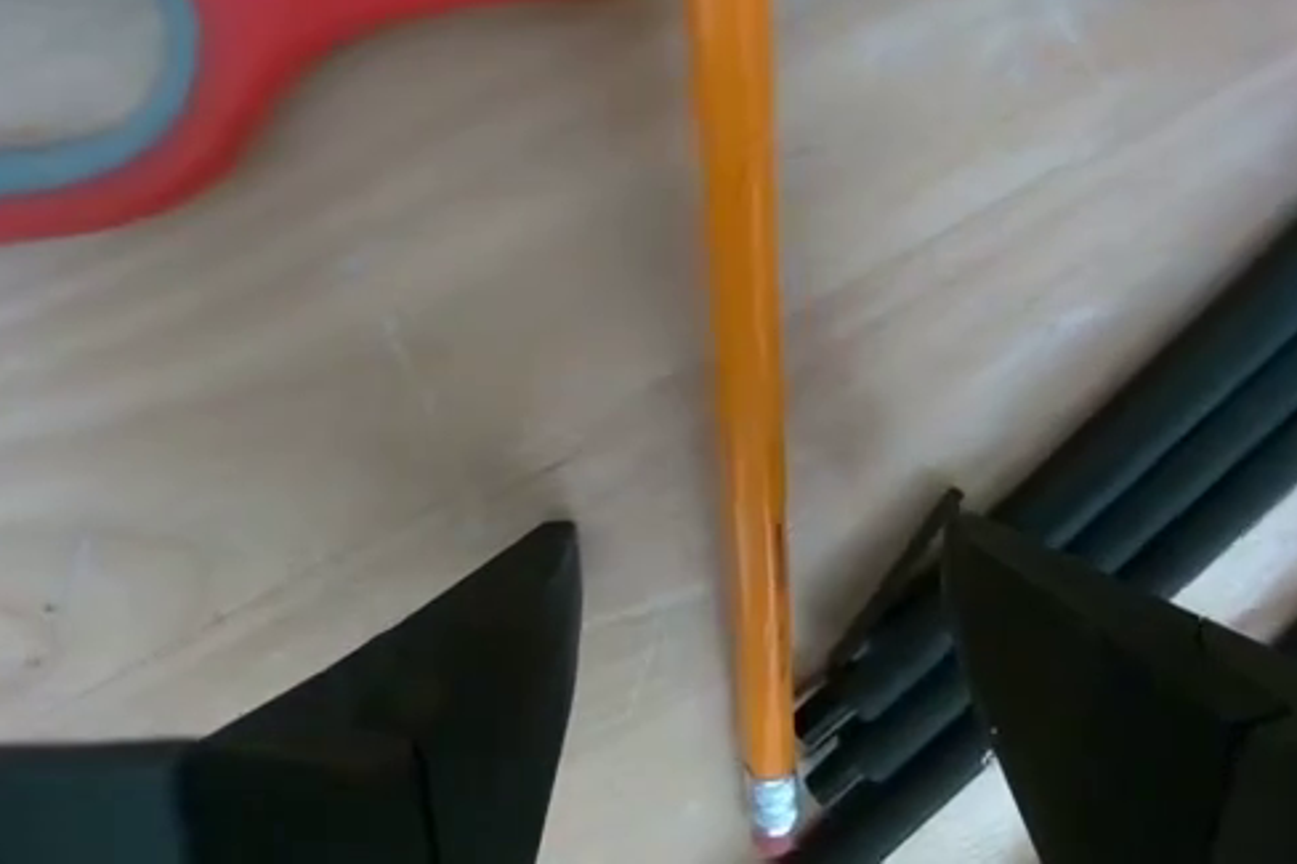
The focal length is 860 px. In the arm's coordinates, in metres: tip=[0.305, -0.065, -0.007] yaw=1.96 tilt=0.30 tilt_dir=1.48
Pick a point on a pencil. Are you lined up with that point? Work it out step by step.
Pencil: at (740, 360)
Where the gripper would land: (753, 543)
Error right in the image ≈ -0.003 m
Error up in the image ≈ 0.027 m
Image right, in the arm's axes = (cos(yaw), sin(yaw)) = (cos(1.96), sin(1.96)) = (-0.379, 0.925)
Image up, in the arm's axes = (-sin(yaw), cos(yaw)) = (-0.925, -0.379)
Move = error right × image right + error up × image up = -0.003 × (-0.379, 0.925) + 0.027 × (-0.925, -0.379) = (-0.024, -0.013) m
Goal = tip + move = (0.305, -0.065) + (-0.024, -0.013) = (0.281, -0.078) m
Distance to move = √((-0.024)² + (-0.013)²) = 0.027 m
Lined up (within 0.02 m)? 0.027 ≥ 0.02, so no
